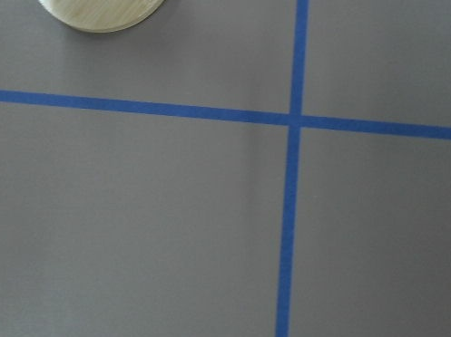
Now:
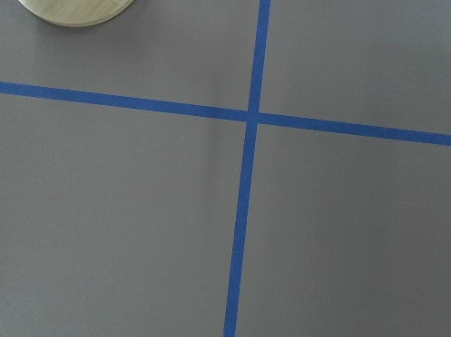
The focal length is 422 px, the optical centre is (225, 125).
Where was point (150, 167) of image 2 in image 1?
[186, 177]
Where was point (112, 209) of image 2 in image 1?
[148, 224]
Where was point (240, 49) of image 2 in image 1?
[279, 47]
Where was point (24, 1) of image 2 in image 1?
[51, 8]
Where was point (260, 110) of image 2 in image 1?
[303, 113]
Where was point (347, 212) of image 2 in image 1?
[405, 223]
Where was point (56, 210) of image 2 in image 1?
[90, 226]
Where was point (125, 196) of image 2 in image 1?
[161, 209]
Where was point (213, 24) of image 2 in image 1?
[248, 22]
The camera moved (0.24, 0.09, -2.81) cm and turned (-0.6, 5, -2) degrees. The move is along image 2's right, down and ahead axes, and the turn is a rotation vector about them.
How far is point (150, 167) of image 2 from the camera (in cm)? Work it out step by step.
In image 1: (186, 177)
Lens distortion: small
Corrected for the turn = (186, 177) rotated by (0.6, -5, 2) degrees = (147, 171)
Parallax in y = 171 - 167 = 4 px, too small to triangulate
Depth by eye ≈ 37.1 cm
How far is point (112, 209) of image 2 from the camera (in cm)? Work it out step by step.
In image 1: (148, 224)
Lens distortion: small
Corrected for the turn = (148, 224) rotated by (0.6, -5, 2) degrees = (106, 218)
Parallax in y = 218 - 209 = 9 px, too small to triangulate
Depth by eye ≈ 36.6 cm
